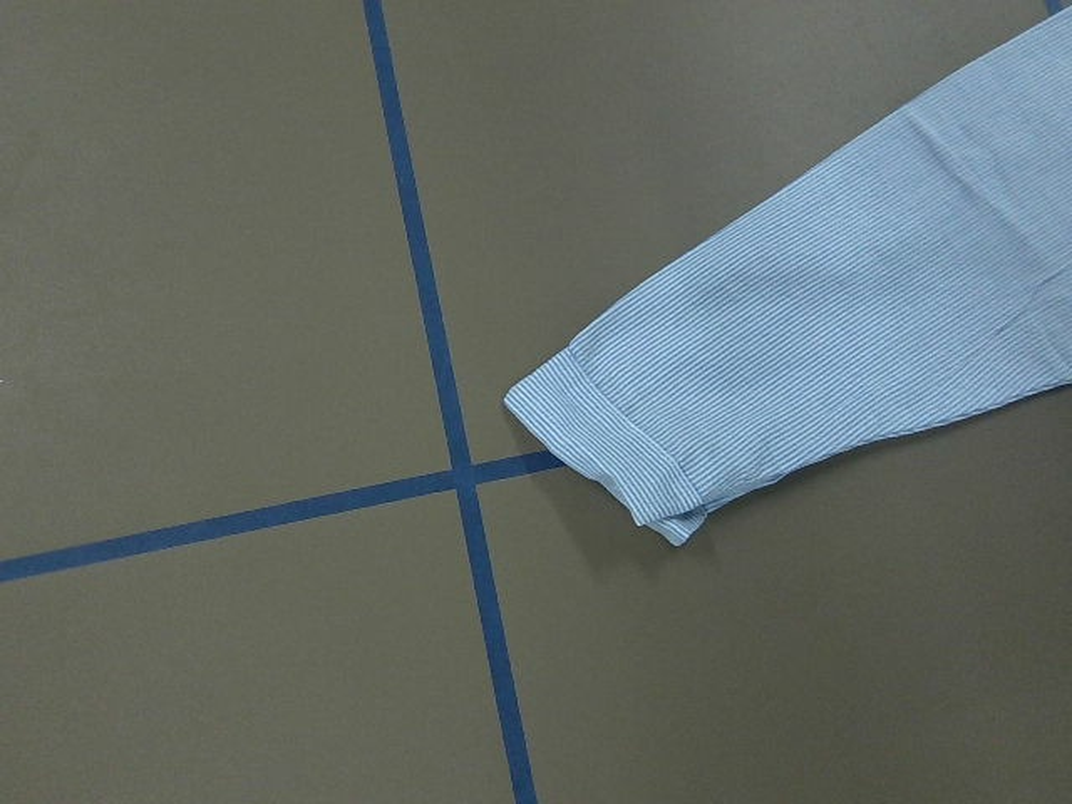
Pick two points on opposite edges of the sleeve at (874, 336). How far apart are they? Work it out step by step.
Real size ≈ 14.9 cm
Endpoints: (779, 193), (934, 426)
Size in the image = √((934 − 779)² + (426 − 193)²) = 280 px
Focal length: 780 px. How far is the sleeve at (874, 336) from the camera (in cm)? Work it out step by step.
Depth = focal length × real size / size in the image = 780 × 14.9 / 280 = 41.5 cm
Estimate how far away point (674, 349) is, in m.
0.406
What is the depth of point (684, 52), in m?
0.445
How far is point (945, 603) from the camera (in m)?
0.389
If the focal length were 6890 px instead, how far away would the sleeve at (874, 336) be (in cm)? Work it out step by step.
Depth = focal length × real size / size in the image = 6890 × 14.9 / 280 = 366.6 cm
